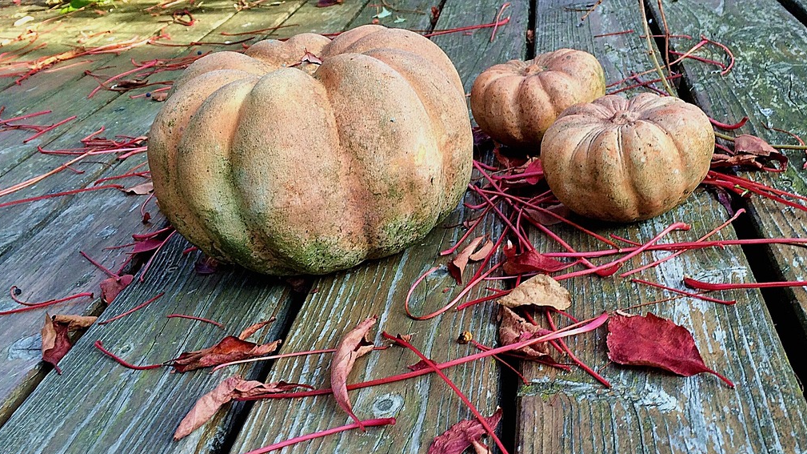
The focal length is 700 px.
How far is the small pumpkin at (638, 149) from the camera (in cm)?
51.2
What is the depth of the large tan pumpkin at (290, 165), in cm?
46.9
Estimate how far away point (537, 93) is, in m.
0.655
